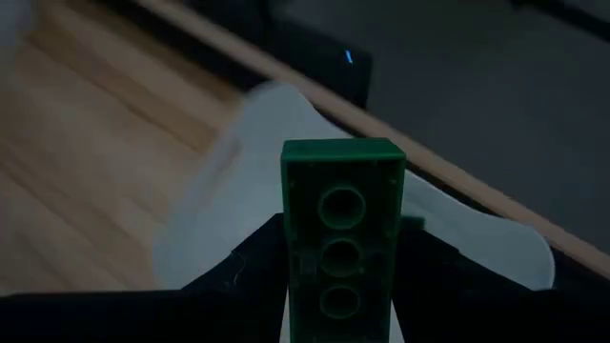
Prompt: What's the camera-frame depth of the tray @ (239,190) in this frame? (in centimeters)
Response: 22.6cm

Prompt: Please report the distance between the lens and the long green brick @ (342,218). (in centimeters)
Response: 8.4cm

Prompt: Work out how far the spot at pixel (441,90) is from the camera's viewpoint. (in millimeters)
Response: 901mm

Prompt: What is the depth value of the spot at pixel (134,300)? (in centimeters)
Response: 3.5cm

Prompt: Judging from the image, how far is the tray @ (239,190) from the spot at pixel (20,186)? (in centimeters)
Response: 22.1cm

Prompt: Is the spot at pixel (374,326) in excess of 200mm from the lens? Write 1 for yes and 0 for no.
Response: 0

